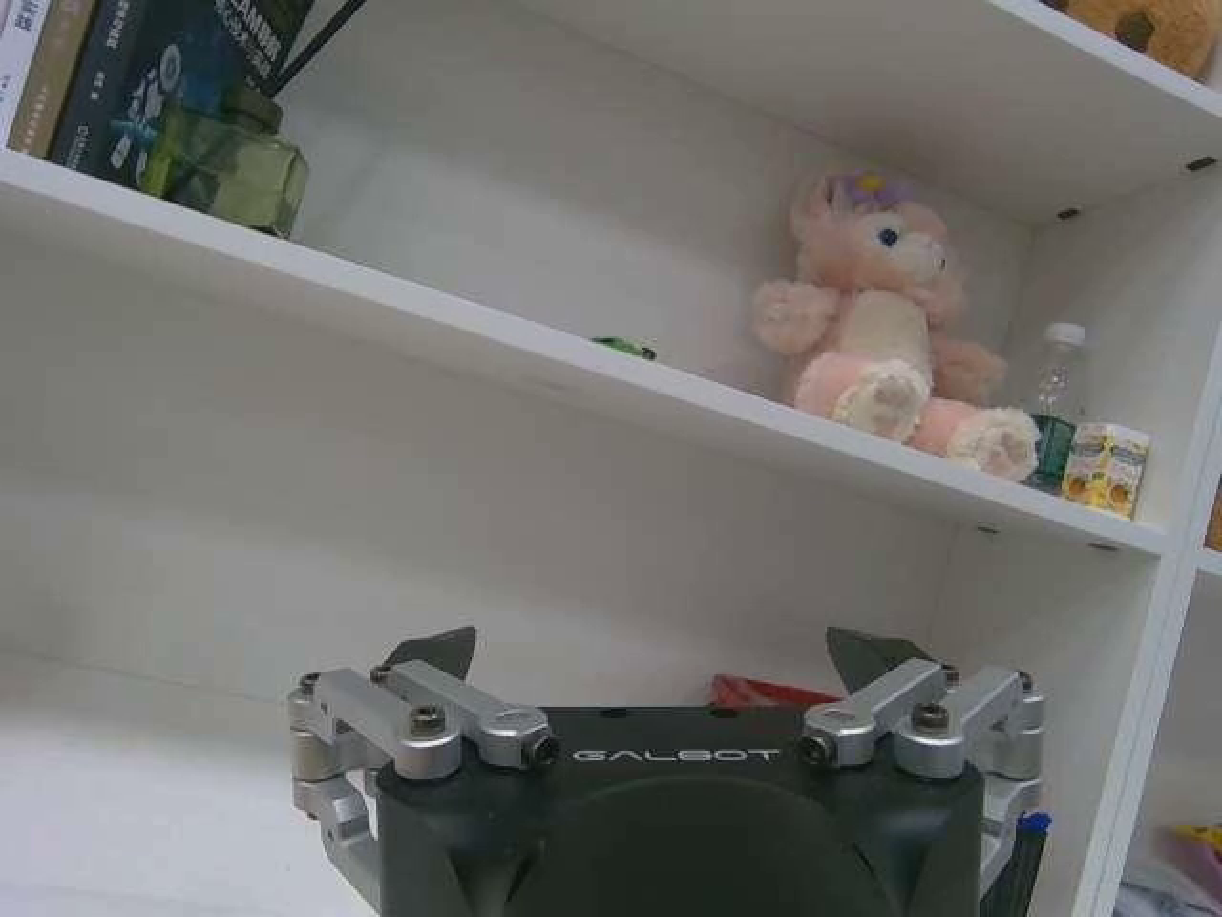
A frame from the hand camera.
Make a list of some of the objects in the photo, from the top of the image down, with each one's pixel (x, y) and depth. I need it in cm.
dark blue book: [140, 58], 46.8 cm
brown book: [48, 85], 44.6 cm
green glass bottle: [235, 167], 52.7 cm
pink plush toy: [860, 329], 64.2 cm
clear plastic bottle: [1056, 405], 68.1 cm
small green object: [1054, 444], 66.6 cm
yellow package: [1106, 463], 61.4 cm

